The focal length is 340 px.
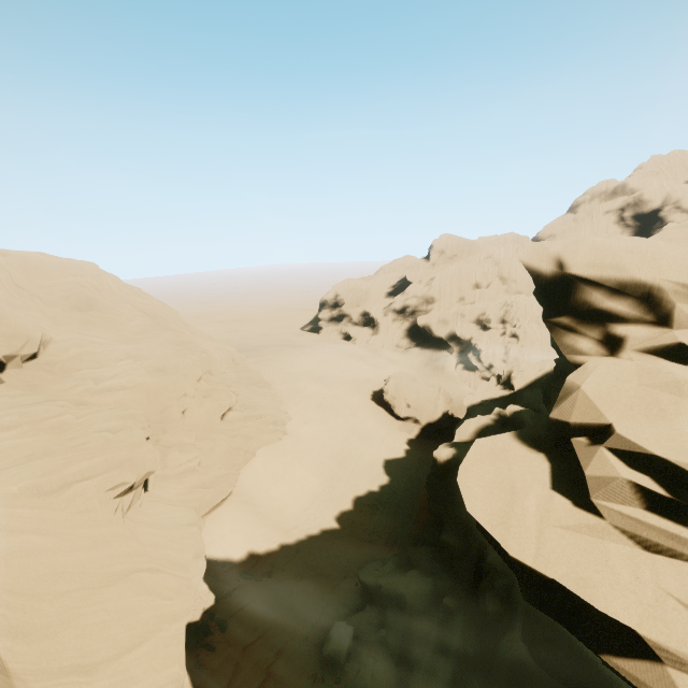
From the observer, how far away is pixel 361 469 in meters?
35.7

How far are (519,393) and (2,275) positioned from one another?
41439mm

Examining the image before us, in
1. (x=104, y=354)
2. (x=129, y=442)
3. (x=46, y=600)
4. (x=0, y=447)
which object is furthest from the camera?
(x=104, y=354)

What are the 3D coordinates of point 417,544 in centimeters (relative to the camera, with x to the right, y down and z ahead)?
(452, 1231, 2112)

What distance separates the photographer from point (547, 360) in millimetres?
39812

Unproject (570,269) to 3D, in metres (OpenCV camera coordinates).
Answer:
(4.09, -1.35, 6.22)

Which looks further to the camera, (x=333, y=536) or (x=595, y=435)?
(x=333, y=536)

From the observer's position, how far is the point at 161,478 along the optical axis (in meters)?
21.3

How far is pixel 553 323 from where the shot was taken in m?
6.55

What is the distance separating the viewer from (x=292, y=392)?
1866 inches

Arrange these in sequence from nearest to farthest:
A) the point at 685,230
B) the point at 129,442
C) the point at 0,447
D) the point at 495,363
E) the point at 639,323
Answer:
the point at 639,323
the point at 685,230
the point at 0,447
the point at 129,442
the point at 495,363

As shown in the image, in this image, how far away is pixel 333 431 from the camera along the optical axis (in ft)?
133

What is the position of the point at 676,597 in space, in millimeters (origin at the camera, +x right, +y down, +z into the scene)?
(3504, 2666, 3623)

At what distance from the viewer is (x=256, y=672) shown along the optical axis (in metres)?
15.5

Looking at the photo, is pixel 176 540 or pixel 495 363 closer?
pixel 176 540

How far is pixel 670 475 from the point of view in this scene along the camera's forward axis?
3990mm

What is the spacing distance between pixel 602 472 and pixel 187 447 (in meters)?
25.2

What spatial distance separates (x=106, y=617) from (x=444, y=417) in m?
39.1

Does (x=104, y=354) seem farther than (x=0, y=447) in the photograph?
Yes

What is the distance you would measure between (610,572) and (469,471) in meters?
1.93

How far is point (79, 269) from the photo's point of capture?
29.8 metres

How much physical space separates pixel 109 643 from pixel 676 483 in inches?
578

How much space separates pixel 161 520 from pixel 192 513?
259 cm
